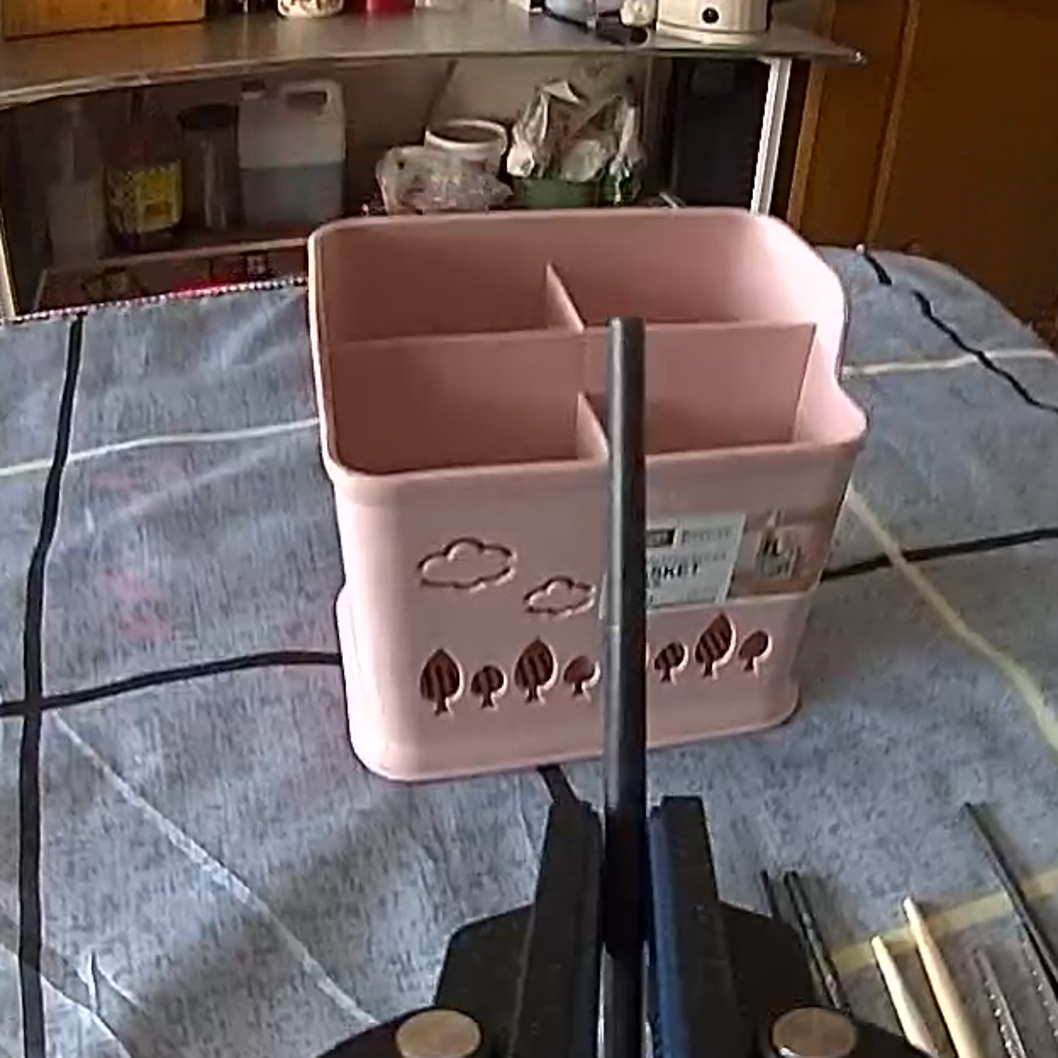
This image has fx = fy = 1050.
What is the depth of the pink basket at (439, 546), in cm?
27.6
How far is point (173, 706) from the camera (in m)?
0.31
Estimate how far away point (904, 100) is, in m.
1.44
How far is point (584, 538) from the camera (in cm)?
27.0
